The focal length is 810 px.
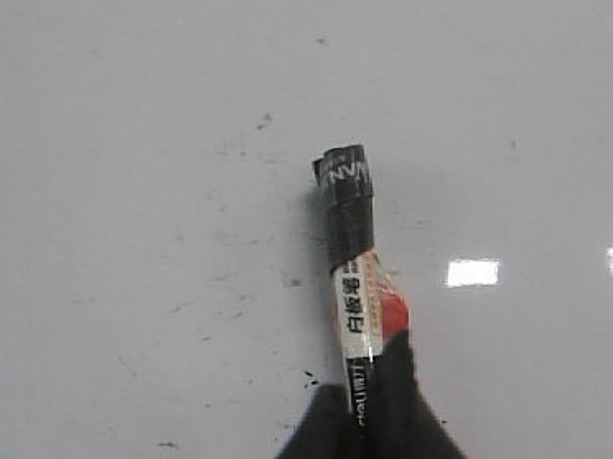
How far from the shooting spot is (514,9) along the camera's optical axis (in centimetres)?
33.6

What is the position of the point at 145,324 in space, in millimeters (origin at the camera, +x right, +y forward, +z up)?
(-66, 337, -39)

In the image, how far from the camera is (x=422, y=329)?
1.053ft

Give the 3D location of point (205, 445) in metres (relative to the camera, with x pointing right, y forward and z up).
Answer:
(-0.040, 0.326, -0.087)

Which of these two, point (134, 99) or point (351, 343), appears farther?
point (134, 99)

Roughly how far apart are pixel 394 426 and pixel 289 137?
247 mm

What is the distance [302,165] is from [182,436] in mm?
121

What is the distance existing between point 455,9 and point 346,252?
11.9 centimetres

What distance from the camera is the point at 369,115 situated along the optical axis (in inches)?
13.31

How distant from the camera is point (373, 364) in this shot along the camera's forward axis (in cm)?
29.3

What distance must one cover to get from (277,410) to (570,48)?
0.627 feet

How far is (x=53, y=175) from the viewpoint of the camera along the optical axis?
13.81 inches

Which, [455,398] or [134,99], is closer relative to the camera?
[455,398]

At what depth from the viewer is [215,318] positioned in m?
0.334

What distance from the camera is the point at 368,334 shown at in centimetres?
29.7

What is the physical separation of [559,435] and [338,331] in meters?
0.096

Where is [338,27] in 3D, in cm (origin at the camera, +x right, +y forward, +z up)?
(1.4, 34.5, 8.6)

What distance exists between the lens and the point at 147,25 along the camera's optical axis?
35.5 cm

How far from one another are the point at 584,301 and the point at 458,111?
9.3 cm

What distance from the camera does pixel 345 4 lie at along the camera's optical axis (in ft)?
1.136

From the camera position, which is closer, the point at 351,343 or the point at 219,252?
the point at 351,343
